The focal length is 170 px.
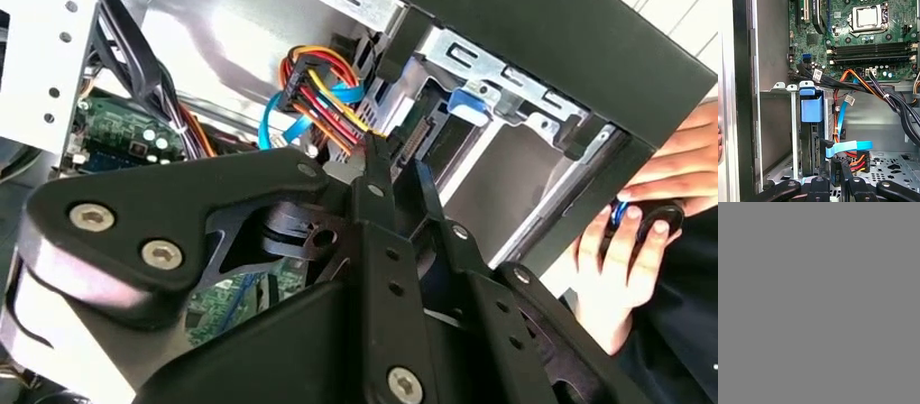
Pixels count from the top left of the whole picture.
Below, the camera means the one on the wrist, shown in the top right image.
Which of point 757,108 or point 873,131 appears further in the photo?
point 873,131

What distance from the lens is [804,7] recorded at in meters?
0.327

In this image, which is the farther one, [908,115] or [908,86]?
[908,86]

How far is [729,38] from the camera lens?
399 mm

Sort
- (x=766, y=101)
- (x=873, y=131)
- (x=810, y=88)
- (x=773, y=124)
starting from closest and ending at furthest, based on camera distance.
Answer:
1. (x=810, y=88)
2. (x=766, y=101)
3. (x=773, y=124)
4. (x=873, y=131)

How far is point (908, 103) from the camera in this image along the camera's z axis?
0.279m

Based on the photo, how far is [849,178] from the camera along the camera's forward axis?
11.4 cm

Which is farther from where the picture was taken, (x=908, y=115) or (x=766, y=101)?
(x=766, y=101)

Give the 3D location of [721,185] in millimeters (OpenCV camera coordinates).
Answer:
(-237, 207, 409)

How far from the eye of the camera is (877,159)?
0.311 meters

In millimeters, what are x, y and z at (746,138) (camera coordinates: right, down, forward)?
(-83, 43, 194)

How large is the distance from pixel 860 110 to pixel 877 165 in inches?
4.28

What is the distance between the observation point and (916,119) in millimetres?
222

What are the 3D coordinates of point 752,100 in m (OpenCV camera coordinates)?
(-0.077, -0.001, 0.195)

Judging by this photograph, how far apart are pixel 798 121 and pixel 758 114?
0.048 metres

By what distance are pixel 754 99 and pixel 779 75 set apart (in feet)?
0.375

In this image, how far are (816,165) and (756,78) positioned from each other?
0.126m

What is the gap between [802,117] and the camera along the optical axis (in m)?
0.195

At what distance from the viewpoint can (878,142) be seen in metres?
0.328

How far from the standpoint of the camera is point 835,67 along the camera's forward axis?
1.066ft

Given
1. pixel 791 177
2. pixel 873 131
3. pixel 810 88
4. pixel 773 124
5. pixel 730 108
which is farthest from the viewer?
pixel 730 108

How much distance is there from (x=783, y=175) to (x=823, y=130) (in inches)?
3.31

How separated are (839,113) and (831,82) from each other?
0.197 ft
